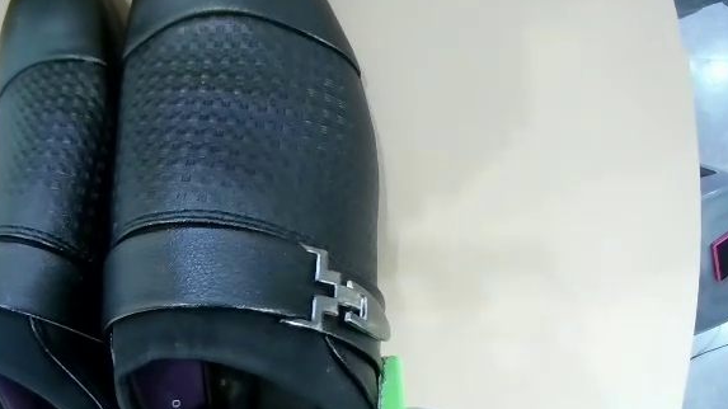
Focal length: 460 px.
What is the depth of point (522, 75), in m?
0.17
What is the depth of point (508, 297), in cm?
19.2
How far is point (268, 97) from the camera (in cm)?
13.0
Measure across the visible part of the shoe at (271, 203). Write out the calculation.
Actual size ≈ 8.0 cm
Edges: (114, 212), (377, 197)
Size in the image = √((377 − 114)² + (212 − 197)²) = 263 px
